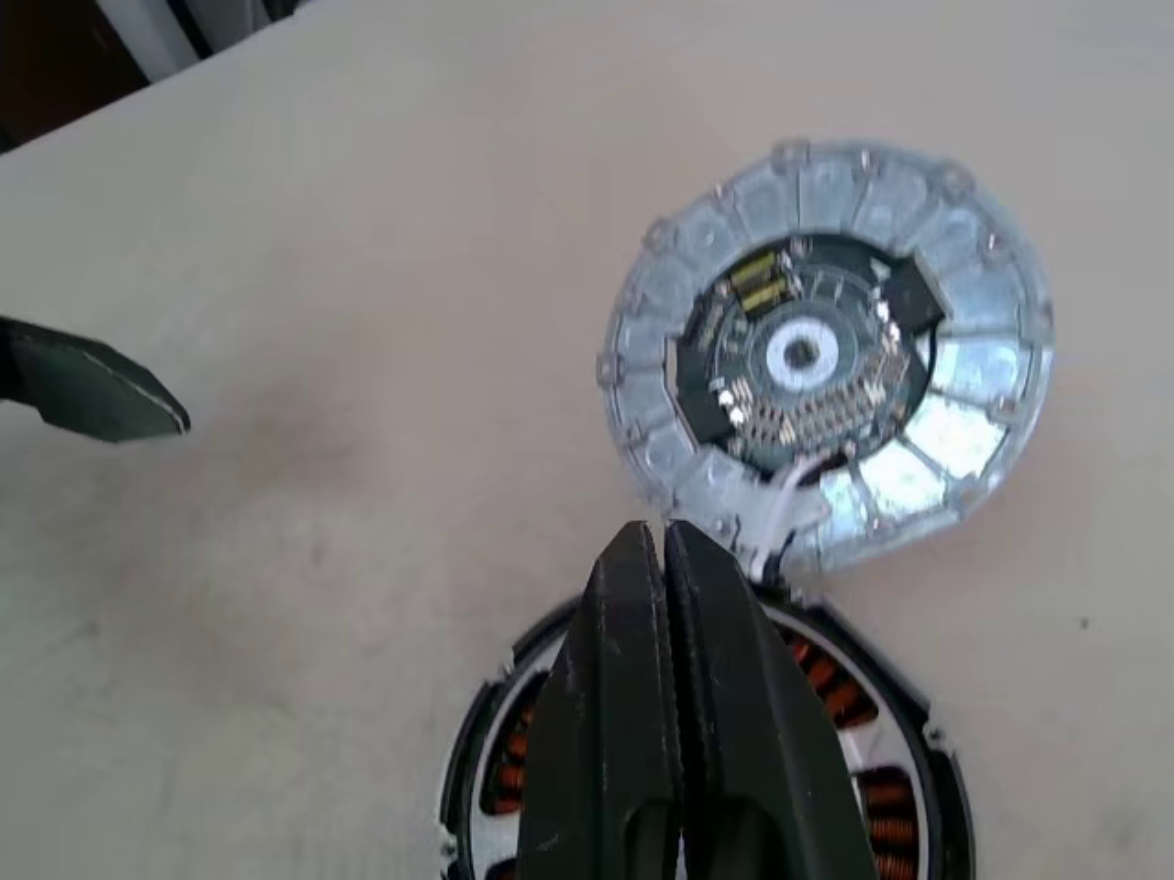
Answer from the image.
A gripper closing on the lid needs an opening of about 85 mm.
